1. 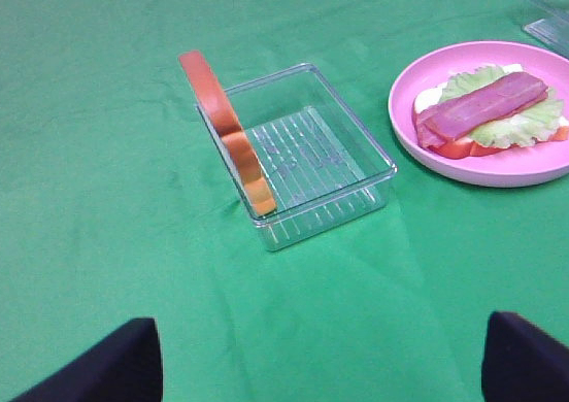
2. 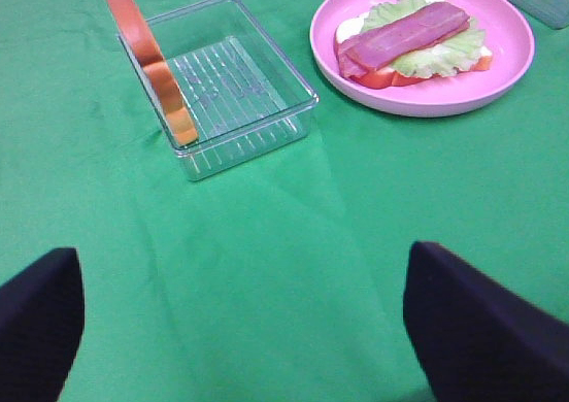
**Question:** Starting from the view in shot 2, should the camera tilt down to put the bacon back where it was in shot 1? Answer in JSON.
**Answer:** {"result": "no"}

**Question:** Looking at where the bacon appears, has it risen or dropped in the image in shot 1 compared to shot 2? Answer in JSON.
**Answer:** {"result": "dropped"}

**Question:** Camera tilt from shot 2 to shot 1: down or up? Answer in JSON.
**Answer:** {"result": "up"}

